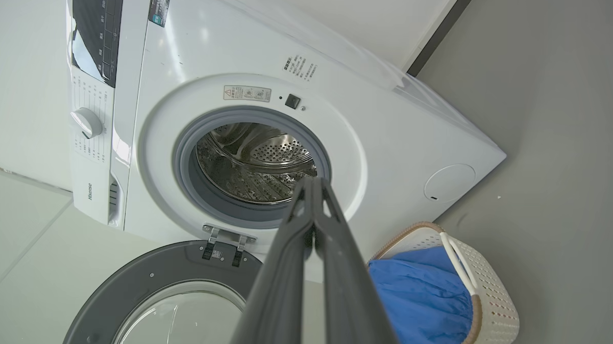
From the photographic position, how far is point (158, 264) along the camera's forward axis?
1.855ft

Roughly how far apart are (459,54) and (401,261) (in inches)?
27.95

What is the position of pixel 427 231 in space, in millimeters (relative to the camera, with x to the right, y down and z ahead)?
(252, 123, 519)

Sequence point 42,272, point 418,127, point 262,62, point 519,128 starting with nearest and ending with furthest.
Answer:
point 262,62
point 418,127
point 519,128
point 42,272

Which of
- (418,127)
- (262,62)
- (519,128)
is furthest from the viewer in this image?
(519,128)

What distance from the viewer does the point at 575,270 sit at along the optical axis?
1.240 ft

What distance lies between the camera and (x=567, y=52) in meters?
0.500

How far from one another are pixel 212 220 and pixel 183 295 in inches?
7.06

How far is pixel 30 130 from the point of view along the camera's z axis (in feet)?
3.444

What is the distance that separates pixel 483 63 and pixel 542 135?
319 mm

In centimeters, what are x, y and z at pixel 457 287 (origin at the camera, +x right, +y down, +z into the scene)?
(27.3, 21.0, 44.8)

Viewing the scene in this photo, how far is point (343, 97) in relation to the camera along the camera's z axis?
425mm

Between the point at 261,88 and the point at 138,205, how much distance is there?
1.337 ft

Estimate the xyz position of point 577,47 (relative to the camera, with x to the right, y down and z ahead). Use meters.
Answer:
(0.564, -0.259, 0.482)

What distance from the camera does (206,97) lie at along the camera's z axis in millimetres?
440

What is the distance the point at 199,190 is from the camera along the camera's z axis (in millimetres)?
599

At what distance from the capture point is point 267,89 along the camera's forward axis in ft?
1.424

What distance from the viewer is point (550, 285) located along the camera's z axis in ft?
1.317

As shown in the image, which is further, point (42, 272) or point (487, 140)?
point (42, 272)

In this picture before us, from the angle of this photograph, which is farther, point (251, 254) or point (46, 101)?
point (46, 101)

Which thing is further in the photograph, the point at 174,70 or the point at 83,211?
the point at 83,211

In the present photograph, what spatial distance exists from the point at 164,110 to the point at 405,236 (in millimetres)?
544

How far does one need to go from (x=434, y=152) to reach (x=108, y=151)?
65.1cm
